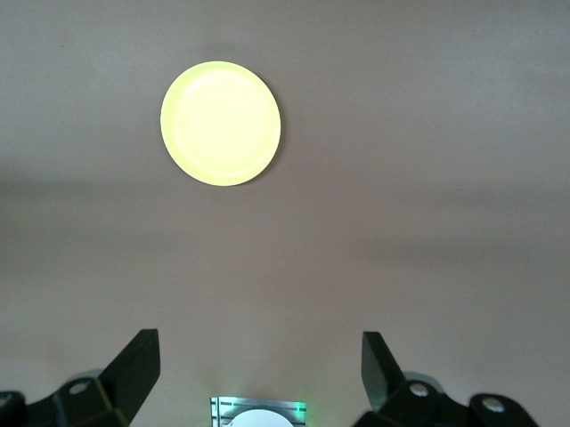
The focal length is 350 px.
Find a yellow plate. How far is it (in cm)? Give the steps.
Position in the image: (220, 122)
Endpoints: (220, 61), (220, 185)
Apparent size = 185 - 61 = 124 px
True size ≈ 18.6 cm
Distance = focal length · true size / apparent size = 350 · 18.6 / 124 = 52.5 cm
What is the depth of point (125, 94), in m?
0.537
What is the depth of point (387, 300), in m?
0.613
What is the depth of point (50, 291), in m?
0.651
